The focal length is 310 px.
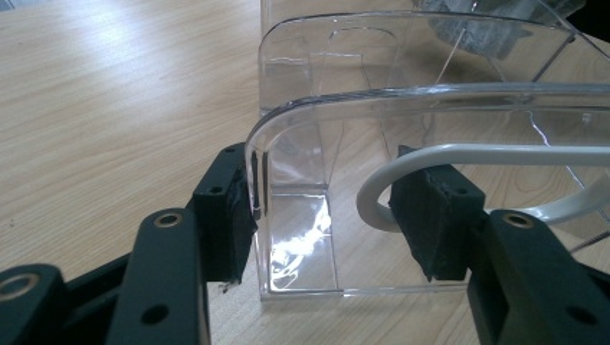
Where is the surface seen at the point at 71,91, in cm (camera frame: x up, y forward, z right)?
(7.2, 27.2, -20.6)

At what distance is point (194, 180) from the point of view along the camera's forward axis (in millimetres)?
225

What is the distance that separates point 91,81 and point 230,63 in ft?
0.416

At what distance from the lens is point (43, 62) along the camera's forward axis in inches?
11.54

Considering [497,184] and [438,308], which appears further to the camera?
[497,184]

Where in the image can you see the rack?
(403, 108)

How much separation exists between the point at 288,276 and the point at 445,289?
0.096m

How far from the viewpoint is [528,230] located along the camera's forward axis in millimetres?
68

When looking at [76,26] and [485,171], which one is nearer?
[485,171]

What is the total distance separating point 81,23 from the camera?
338 millimetres

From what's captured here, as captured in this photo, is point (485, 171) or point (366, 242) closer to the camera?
point (366, 242)

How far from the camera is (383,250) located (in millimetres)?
203

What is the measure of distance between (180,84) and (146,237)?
253 millimetres

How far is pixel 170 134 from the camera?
0.250 metres

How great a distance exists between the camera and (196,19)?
1.189ft

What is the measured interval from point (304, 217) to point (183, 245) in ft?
0.490

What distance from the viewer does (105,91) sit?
0.276 m

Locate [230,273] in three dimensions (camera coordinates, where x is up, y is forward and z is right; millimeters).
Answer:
(-27, 84, -20)
